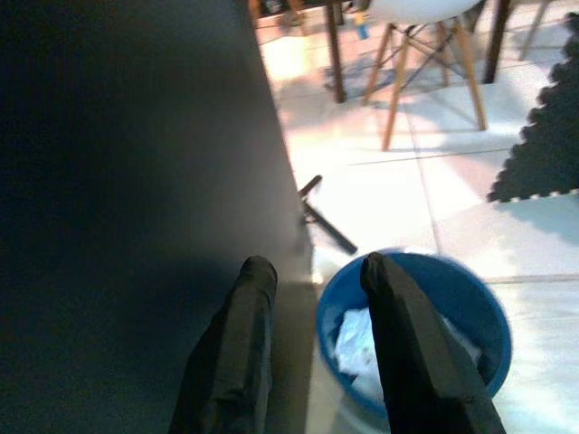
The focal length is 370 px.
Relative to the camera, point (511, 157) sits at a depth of 871 millimeters.
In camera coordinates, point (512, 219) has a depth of 983 millimeters.
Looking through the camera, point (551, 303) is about 814 millimeters away.
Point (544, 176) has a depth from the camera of 919 millimeters.
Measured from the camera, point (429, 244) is 982 millimeters away.
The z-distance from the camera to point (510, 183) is 944 millimeters.
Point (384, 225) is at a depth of 1059 millimeters.
